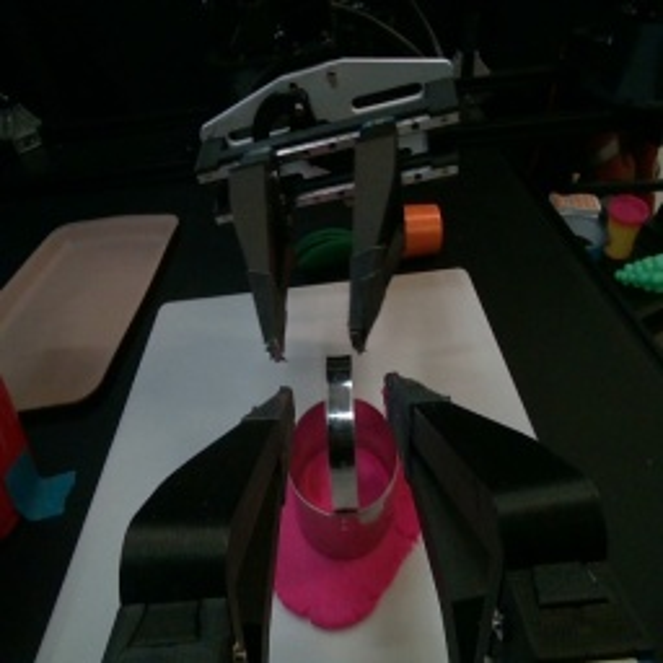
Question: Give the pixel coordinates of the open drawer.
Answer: not in frame

Question: The white cutting board at x=470, y=363: less than 100 millimetres from camera?
Answer: no

